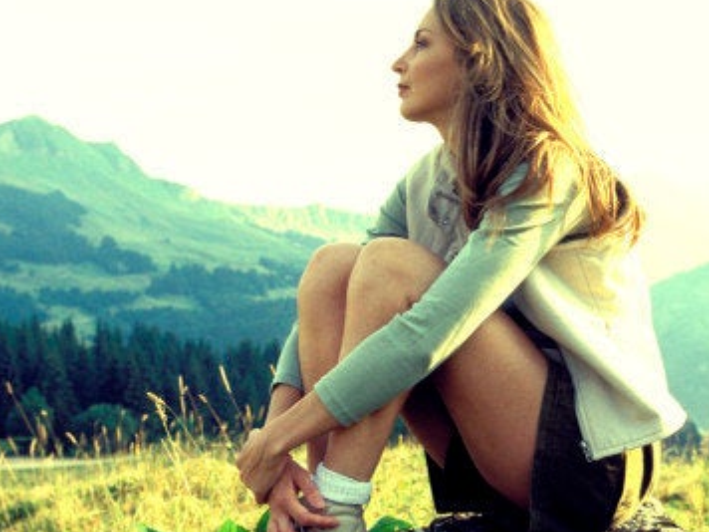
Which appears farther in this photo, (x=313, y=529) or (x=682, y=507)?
(x=682, y=507)

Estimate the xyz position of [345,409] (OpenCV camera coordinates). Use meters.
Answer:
(-0.03, 0.41, 3.15)

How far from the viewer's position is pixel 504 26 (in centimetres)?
339

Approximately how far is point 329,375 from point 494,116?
0.93 meters

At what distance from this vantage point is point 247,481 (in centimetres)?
335

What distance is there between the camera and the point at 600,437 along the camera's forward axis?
3.22 meters

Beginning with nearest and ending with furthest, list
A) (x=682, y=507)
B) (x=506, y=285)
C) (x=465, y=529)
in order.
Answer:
(x=506, y=285) → (x=465, y=529) → (x=682, y=507)

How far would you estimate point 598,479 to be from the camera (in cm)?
330

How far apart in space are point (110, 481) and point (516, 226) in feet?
23.7

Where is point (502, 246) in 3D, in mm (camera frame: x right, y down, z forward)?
(420, -56, 3101)

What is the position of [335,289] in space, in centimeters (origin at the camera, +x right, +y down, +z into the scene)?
(-6, 8, 351)

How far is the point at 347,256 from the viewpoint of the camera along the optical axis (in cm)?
352

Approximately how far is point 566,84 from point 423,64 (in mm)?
460

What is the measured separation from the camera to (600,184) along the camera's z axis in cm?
325

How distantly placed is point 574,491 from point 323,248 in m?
1.07

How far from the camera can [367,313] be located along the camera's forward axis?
10.6 ft

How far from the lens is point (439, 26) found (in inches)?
138

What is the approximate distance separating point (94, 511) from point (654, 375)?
551cm

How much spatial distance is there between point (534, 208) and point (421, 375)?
0.58 metres

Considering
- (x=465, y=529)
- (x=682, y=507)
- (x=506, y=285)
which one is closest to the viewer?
(x=506, y=285)

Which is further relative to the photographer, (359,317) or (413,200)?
(413,200)

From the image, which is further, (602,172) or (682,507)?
(682,507)

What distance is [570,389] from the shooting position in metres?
3.27
